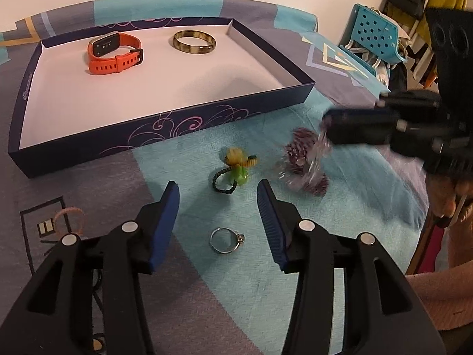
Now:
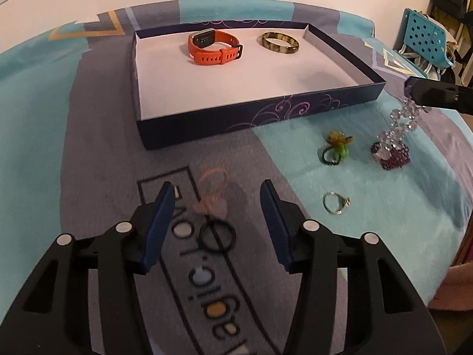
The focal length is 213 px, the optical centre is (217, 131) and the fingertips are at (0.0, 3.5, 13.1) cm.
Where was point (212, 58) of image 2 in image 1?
[106, 67]
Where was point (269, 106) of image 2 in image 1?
[145, 125]
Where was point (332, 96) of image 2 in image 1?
[235, 106]
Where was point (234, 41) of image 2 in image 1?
[138, 44]
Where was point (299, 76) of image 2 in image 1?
[206, 82]
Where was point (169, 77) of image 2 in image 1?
[61, 92]
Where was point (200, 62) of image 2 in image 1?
[95, 71]
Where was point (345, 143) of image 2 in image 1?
[245, 165]
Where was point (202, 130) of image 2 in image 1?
[79, 156]
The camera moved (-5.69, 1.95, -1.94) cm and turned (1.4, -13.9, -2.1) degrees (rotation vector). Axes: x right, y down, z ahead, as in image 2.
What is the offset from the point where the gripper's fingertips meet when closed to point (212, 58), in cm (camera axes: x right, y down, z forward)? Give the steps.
Match in image 1: (106, 67)
Lens distortion: too large to triangulate
Depth ≈ 23.7 cm
Right of the camera ≈ -0.6 cm
Down from the camera ≈ -8.5 cm
Offset = (right, down, depth) − fingertips = (-0.6, -8.5, 23.7) − (0.0, 3.5, 13.1) = (-0.6, -12.0, 10.6) cm
Would closing now pinch that exact spot? no
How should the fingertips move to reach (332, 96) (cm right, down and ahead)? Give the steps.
Match in image 1: (235, 106)
Lens distortion: too large to triangulate
Depth ≈ 18.6 cm
Right of the camera ≈ 11.4 cm
Down from the camera ≈ -3.5 cm
Offset = (right, down, depth) − fingertips = (11.4, -3.5, 18.6) − (0.0, 3.5, 13.1) = (11.4, -7.0, 5.5) cm
Would closing now pinch that exact spot? no
